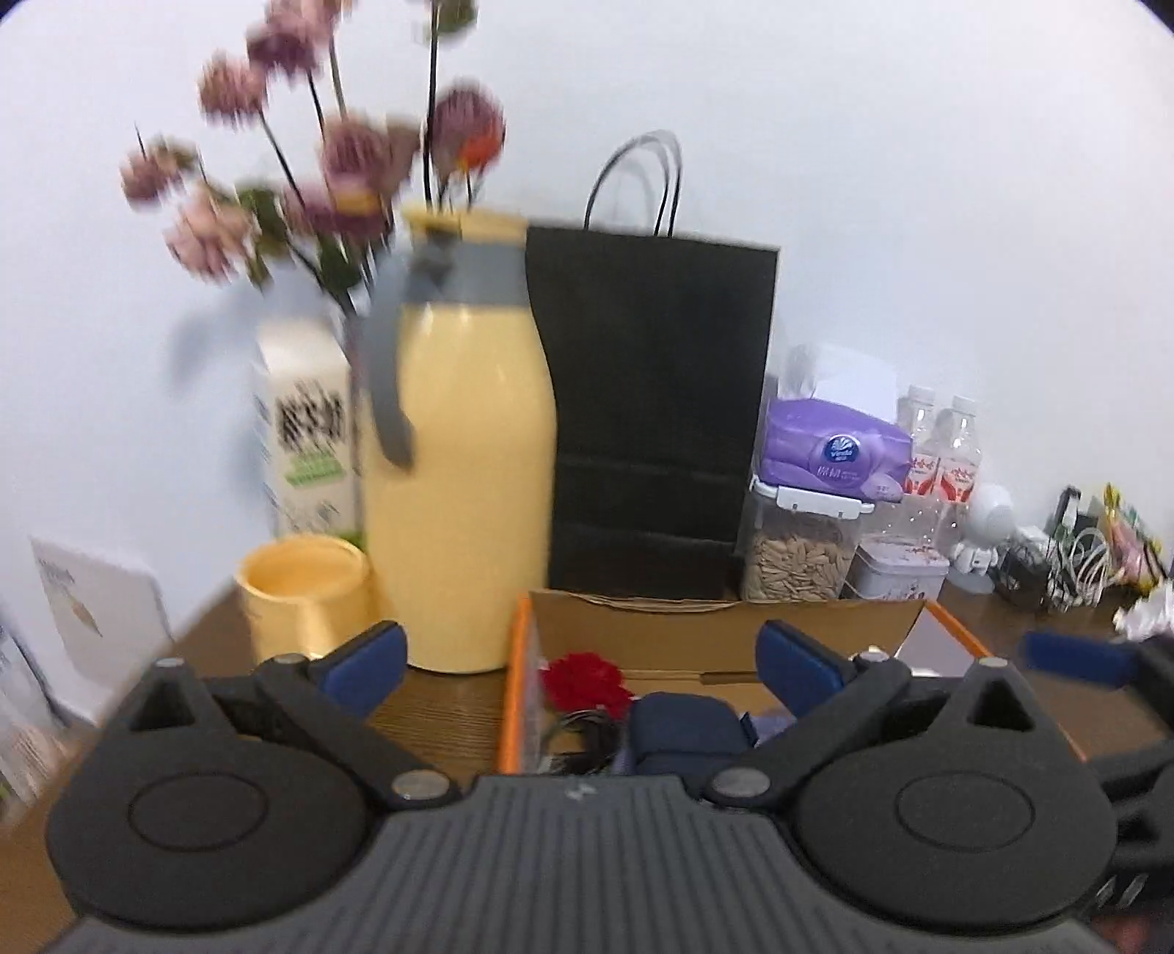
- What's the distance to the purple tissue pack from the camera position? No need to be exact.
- 44 cm
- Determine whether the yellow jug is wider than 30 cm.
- no
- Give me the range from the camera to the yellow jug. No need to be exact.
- 32 cm
